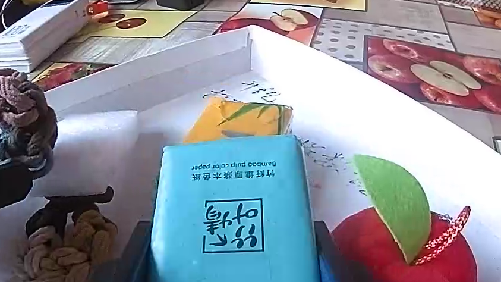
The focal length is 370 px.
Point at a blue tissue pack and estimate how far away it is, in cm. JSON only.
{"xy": [233, 256], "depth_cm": 9.8}
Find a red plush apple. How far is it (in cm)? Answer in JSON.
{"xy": [428, 262], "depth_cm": 10.6}
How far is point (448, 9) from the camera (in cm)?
41.8
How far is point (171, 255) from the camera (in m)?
0.100
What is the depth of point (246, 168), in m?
0.118
